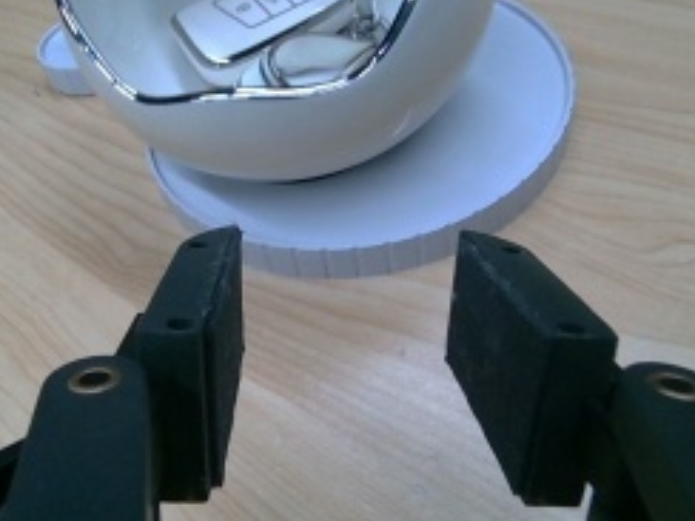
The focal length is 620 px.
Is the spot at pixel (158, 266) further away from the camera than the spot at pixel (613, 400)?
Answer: yes
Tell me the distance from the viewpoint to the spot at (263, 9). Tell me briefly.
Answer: 231 mm, roughly.
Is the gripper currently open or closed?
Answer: The gripper is open.
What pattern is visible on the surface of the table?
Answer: The table surface displays a light brown wood-grain pattern.
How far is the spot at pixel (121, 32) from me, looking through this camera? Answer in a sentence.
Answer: The spot at pixel (121, 32) sits about 217 mm away.
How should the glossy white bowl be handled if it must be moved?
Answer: It should be lifted gently and kept level so that its contents do not spill and its glossy surface is not damaged.
